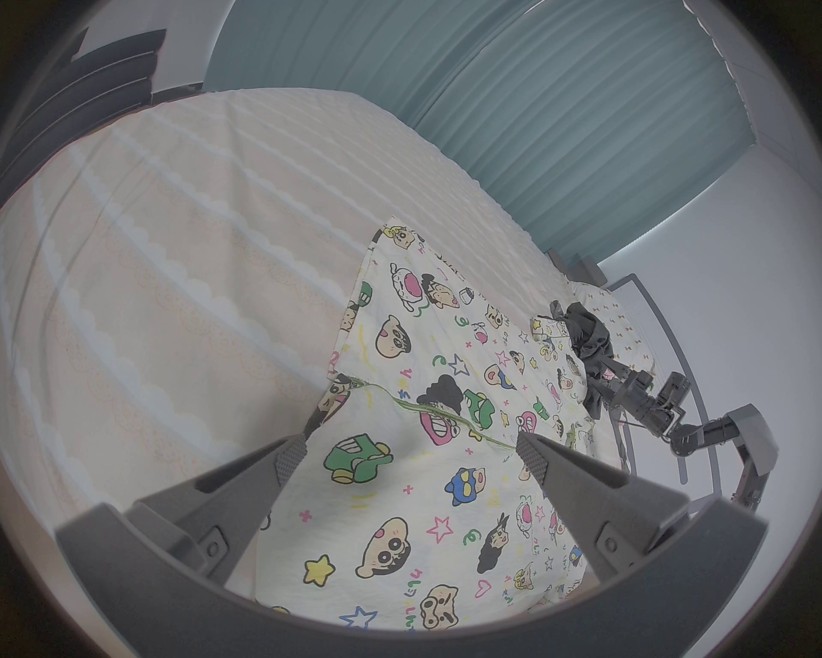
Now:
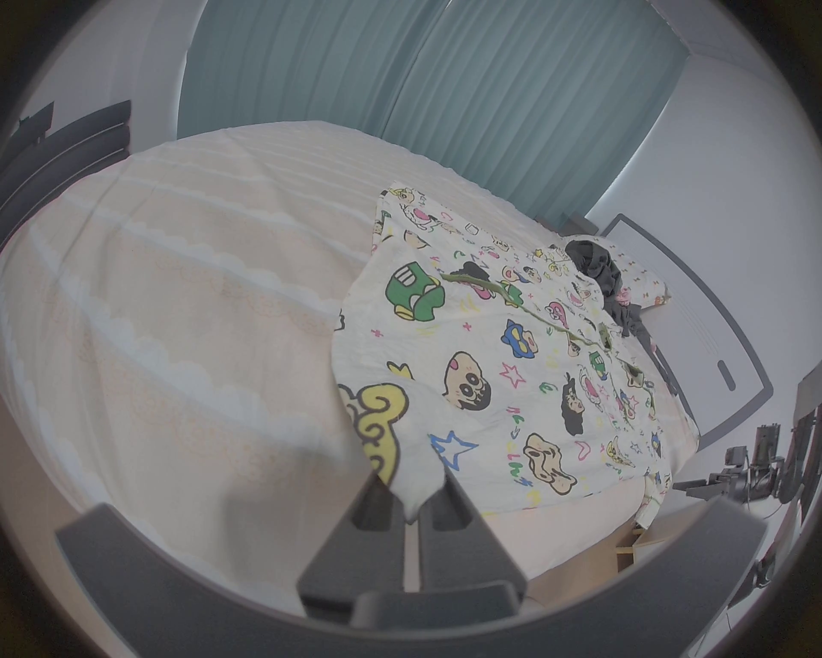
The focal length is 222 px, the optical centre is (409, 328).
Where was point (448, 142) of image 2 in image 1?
[483, 150]
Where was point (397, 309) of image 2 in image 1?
[335, 474]
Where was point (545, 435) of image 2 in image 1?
[452, 582]
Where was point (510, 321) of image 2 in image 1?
[462, 469]
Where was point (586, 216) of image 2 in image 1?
[599, 264]
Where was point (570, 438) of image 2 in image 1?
[477, 578]
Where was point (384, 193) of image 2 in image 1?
[377, 237]
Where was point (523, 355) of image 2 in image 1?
[463, 500]
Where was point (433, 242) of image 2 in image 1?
[415, 337]
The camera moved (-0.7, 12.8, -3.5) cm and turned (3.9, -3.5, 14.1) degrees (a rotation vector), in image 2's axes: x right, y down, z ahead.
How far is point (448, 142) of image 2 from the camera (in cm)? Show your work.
Match in image 1: (483, 150)
Lens distortion: too large to triangulate
Depth ≈ 112.9 cm
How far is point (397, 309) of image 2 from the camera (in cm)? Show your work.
Match in image 1: (335, 474)
Lens distortion: too large to triangulate
Depth ≈ 15.6 cm
